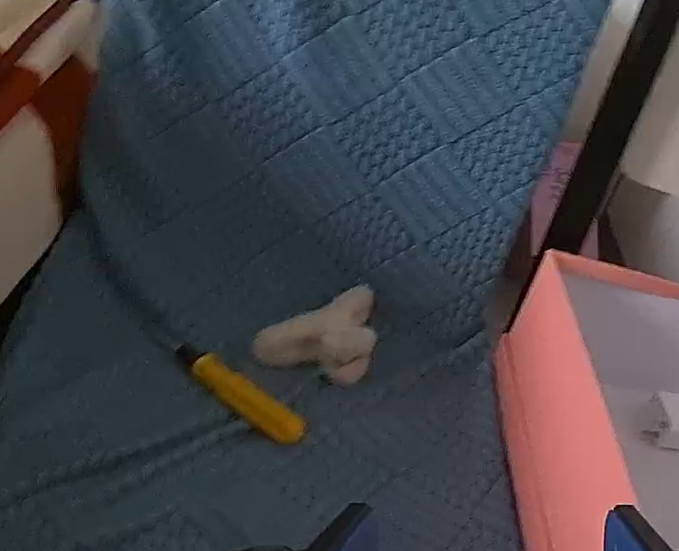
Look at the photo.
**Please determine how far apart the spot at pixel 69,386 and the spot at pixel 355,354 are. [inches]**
8.2 inches

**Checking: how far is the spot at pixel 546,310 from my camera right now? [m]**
Its depth is about 0.485 meters.

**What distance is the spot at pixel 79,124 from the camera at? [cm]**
Close to 52.2 centimeters.

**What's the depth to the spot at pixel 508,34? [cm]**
Roughly 46.8 centimeters from the viewpoint.

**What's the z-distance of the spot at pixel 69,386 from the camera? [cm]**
Close to 44.7 centimeters.

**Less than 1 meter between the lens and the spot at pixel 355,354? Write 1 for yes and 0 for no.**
1

